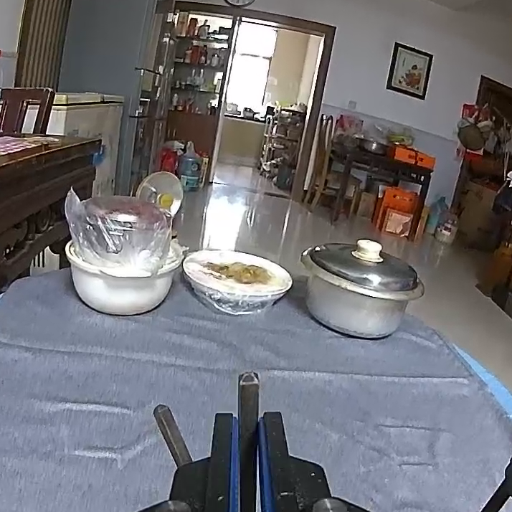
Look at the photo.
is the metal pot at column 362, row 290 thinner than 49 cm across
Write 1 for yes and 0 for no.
1
